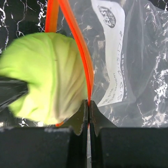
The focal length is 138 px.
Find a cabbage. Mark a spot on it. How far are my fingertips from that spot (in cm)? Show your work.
Where the fingertips would meet: at (88, 103), depth: about 14.9 cm
Cabbage: at (43, 91), depth: about 12.6 cm
Forward = object depth - fingertip depth = 12.6 - 14.9 = -2.3 cm
Right of the fingertips: about -4.1 cm
Down from the fingertips: about -1.4 cm
Straight-line distance = sqrt(forward^2 + right^2 + down^2) = sqrt((-2.3)^2 + (-4.1)^2 + (-1.4)^2) = 4.9 cm
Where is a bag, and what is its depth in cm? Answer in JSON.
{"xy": [141, 69], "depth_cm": 33.5}
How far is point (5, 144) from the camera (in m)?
0.032
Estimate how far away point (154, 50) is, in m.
0.330
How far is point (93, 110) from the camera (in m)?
0.113
